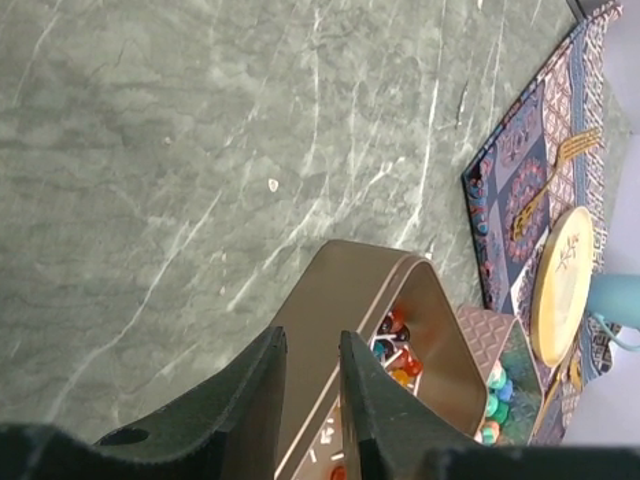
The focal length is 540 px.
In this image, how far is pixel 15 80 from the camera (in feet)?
0.592

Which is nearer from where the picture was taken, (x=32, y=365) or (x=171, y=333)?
(x=32, y=365)

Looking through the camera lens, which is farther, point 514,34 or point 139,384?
point 514,34

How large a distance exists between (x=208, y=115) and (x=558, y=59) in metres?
0.442

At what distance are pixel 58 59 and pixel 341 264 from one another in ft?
0.527

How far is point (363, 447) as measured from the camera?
0.070 meters

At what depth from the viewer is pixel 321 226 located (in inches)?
12.15

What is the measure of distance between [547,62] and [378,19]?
0.944ft

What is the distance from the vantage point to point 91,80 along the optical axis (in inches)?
7.85

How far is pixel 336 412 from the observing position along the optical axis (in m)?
0.323

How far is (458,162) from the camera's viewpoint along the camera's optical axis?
0.425 metres

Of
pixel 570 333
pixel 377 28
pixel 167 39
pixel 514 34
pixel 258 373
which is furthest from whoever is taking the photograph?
pixel 570 333

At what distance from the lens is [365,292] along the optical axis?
0.878 ft

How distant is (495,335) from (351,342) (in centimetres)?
33.7

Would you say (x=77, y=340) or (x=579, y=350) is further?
(x=579, y=350)

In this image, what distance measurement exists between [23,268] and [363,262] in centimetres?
15.8

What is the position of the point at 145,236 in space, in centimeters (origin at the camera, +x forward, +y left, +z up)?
(22.4, 7.2, 0.1)

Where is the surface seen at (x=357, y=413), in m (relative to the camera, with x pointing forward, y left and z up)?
(0.087, -0.006, -0.029)

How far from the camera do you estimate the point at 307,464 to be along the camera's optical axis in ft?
1.034

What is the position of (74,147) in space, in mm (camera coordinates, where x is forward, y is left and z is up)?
(197, 88, 33)

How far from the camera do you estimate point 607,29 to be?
66.0 cm

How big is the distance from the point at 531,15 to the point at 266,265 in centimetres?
37.6

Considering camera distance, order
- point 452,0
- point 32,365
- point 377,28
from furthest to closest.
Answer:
point 452,0 > point 377,28 > point 32,365
